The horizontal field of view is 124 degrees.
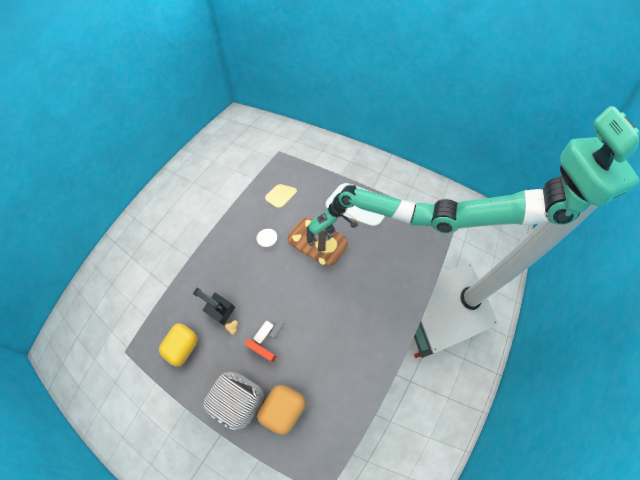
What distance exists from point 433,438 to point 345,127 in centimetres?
272.3

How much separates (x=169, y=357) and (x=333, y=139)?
95.53 inches

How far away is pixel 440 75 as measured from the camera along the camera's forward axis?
1.799 m

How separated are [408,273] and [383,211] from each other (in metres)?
0.407

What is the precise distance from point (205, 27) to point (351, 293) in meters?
2.811

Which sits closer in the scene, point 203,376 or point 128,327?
point 203,376

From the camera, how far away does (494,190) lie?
7.673 ft

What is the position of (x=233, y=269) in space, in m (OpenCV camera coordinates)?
(-0.404, 0.138, 1.334)

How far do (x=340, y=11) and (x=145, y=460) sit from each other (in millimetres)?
3556

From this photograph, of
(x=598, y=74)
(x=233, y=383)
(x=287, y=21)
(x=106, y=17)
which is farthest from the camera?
(x=287, y=21)

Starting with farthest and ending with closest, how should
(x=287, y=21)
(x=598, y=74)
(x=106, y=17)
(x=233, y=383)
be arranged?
(x=287, y=21)
(x=106, y=17)
(x=598, y=74)
(x=233, y=383)

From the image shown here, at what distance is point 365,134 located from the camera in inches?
105.29

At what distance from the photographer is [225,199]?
2.469 m

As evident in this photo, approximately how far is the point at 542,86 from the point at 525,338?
1.735 m

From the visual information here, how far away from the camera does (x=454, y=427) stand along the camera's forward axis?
1544 millimetres

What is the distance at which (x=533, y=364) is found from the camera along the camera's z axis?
54.20 inches

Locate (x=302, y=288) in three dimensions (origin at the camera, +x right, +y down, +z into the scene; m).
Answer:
(-0.077, 0.214, 1.286)

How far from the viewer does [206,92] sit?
274.0cm

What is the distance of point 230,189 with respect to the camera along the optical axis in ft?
8.277

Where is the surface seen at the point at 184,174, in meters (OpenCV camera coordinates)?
(-1.330, -0.643, 2.640)

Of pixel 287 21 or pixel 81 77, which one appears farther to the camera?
pixel 287 21

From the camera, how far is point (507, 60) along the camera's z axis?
1.414 metres

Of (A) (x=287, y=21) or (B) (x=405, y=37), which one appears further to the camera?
(A) (x=287, y=21)
